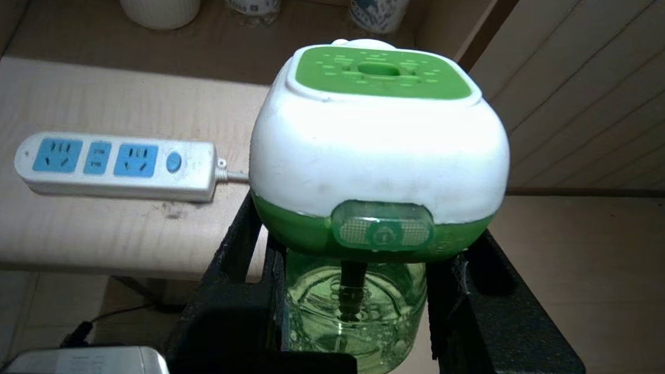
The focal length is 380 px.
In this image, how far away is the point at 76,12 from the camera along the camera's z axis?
43.3cm

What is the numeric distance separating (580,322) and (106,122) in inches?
52.93

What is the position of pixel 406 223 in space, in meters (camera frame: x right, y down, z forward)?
(0.014, 0.007, 0.074)

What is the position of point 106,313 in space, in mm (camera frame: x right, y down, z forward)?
(-595, 332, 969)

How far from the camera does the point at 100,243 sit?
340 millimetres

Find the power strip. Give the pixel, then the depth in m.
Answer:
(115, 166), 0.334 m

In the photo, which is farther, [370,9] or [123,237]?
[370,9]

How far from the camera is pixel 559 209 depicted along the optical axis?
1.320 metres

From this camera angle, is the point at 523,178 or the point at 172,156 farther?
the point at 523,178

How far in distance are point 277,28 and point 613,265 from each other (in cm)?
134.3

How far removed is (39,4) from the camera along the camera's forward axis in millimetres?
428

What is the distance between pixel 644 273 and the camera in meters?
1.253

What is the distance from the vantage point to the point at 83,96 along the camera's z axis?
389mm

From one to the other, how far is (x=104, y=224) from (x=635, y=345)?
144.9 cm

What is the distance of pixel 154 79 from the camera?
0.412m

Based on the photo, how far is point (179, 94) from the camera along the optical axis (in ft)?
1.346

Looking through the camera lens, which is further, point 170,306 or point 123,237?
point 170,306

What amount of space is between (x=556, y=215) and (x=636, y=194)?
1.062ft
